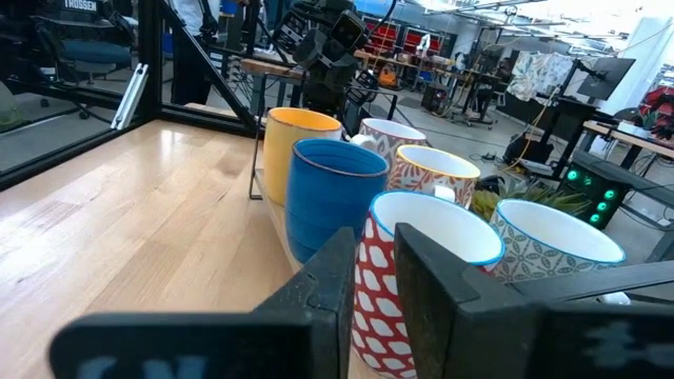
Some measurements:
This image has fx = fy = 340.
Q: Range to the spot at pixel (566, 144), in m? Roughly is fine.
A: 3.4 m
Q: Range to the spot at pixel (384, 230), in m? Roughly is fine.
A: 0.2 m
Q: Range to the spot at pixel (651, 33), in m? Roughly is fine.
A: 3.1 m
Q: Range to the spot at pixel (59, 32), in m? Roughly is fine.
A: 2.2 m
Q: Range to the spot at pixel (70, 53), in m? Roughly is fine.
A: 2.3 m
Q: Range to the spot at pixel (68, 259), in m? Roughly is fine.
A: 0.3 m
